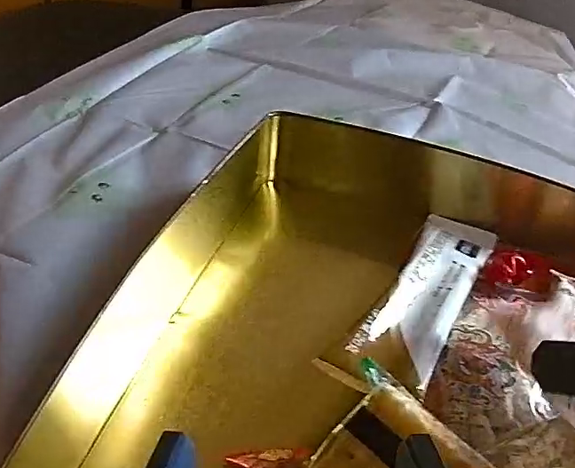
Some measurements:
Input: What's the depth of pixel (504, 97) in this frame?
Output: 50.1 cm
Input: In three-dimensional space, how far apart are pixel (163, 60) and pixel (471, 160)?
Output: 31.9 cm
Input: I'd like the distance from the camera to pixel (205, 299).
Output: 27.0 cm
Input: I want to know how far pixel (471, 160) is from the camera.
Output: 30.8 cm
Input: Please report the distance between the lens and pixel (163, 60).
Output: 49.8 cm
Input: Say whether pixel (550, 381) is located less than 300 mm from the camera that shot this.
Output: Yep
